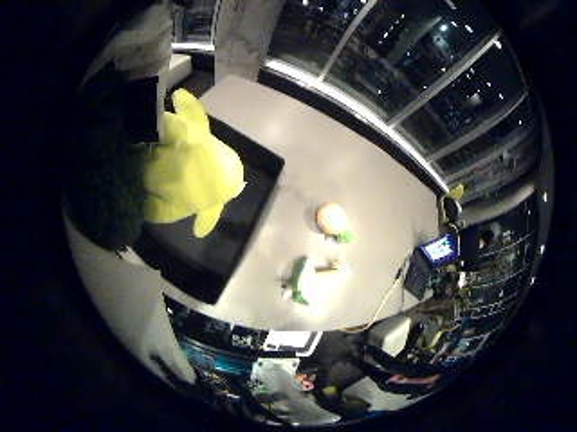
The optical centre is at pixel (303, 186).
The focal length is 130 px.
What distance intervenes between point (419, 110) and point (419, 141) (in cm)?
66.9

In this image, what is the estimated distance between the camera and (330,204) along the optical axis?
0.436m

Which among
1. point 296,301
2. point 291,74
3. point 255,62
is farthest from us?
point 291,74

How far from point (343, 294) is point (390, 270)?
0.292 metres

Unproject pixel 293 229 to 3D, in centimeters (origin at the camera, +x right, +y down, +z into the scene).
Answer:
(-4.2, 15.9, 42.3)

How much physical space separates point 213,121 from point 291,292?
540 millimetres

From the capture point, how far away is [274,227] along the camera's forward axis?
404 millimetres

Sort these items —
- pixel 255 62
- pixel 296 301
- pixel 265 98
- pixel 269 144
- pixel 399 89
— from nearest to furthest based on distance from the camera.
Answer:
pixel 296 301, pixel 269 144, pixel 265 98, pixel 255 62, pixel 399 89

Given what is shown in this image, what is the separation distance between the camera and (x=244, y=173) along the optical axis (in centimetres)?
41.5

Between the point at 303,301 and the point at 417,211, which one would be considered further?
the point at 417,211

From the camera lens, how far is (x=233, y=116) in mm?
477

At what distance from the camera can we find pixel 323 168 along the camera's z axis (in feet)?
1.820

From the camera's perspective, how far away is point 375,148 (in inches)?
30.01

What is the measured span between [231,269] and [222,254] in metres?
0.124

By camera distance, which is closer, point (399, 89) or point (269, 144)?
point (269, 144)

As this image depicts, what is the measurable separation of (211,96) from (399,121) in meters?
2.267

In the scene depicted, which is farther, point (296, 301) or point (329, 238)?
point (329, 238)

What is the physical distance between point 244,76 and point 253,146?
57.02 inches

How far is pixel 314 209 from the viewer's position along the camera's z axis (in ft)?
1.565

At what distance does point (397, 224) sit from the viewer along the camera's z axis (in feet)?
2.052

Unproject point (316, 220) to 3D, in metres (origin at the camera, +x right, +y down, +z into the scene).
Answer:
(0.036, 0.140, 0.462)

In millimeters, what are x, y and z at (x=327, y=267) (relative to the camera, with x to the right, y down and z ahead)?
(73, 301, 416)

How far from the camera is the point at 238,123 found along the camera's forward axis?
47.6cm
